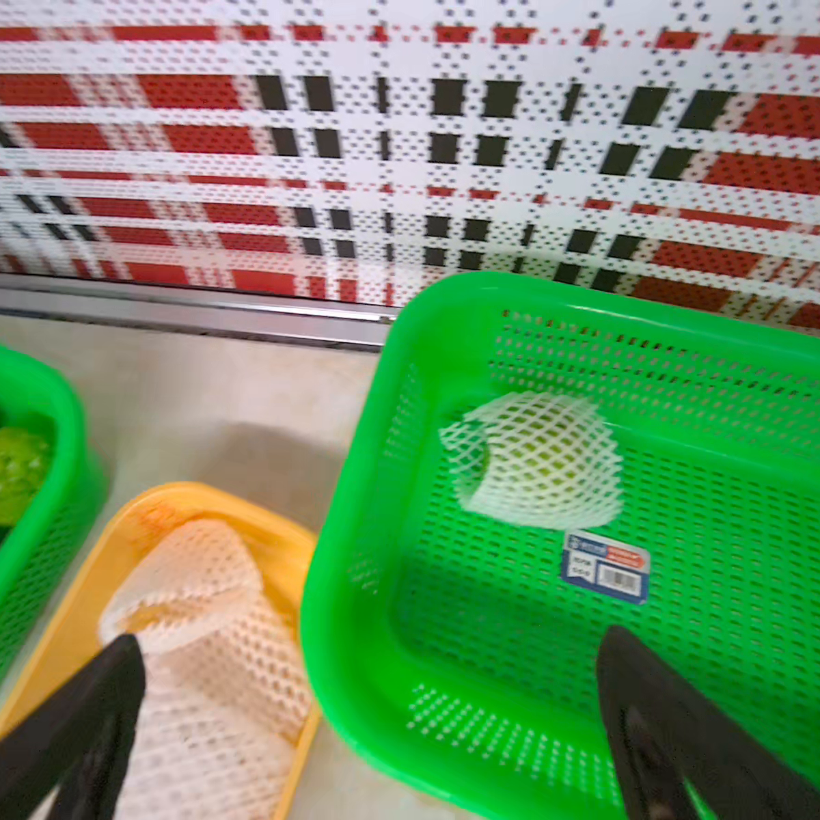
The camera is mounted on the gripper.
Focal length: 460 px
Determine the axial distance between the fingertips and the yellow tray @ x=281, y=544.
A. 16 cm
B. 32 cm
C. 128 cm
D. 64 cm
A
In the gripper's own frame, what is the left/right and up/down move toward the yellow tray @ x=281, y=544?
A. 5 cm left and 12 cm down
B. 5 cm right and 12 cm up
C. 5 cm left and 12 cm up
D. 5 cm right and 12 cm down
A
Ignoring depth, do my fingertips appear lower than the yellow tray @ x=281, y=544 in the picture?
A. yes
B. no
A
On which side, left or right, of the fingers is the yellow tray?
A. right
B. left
B
